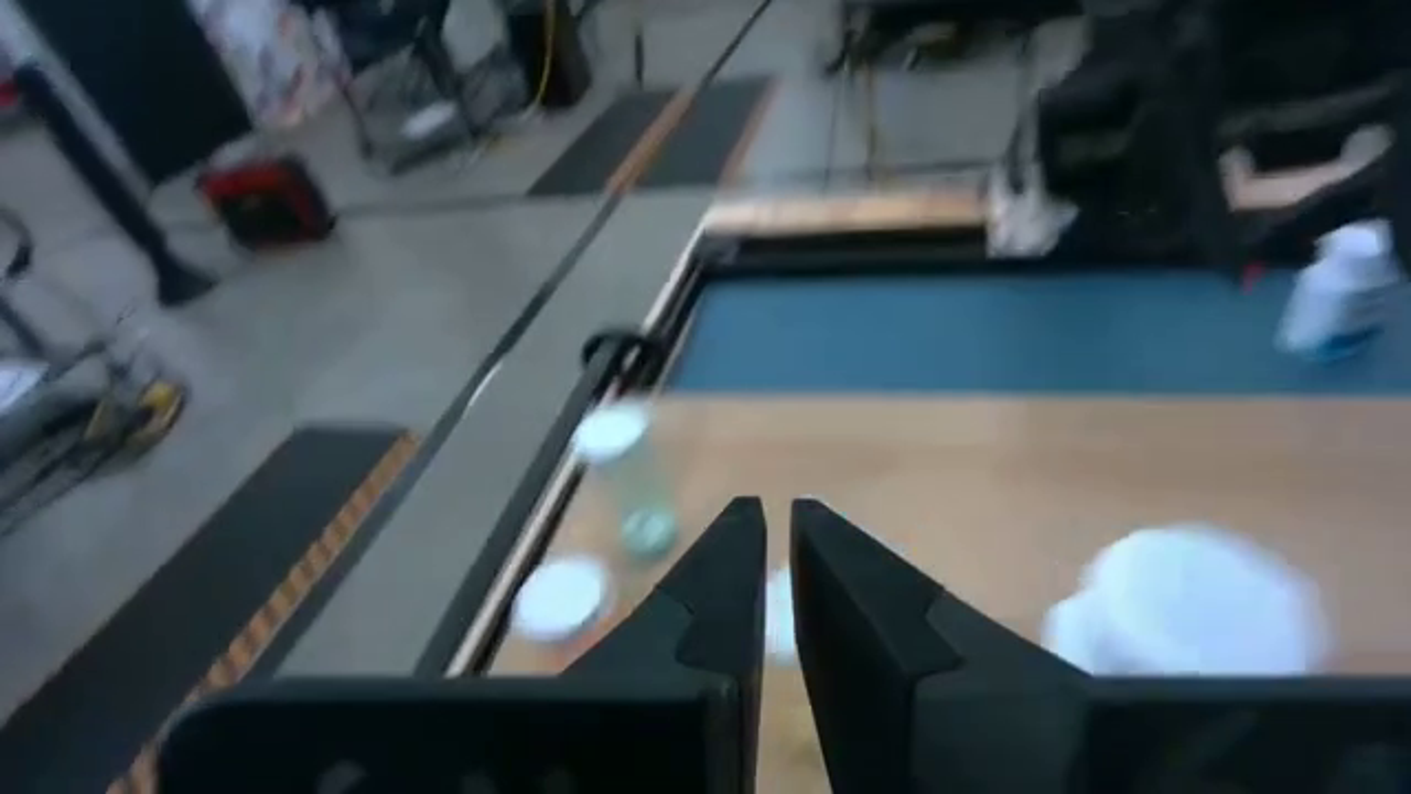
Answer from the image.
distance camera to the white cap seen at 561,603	19.8 centimetres
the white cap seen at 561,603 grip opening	2.6 centimetres
